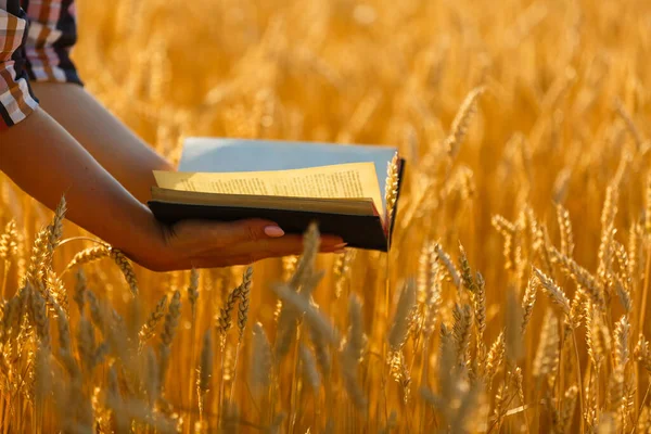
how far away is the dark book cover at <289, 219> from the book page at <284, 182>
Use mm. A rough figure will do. ~54 mm
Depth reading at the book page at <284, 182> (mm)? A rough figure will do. ~1066 mm
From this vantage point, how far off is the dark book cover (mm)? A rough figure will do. ~1023 mm
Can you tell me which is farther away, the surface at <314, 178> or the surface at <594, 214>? the surface at <594, 214>
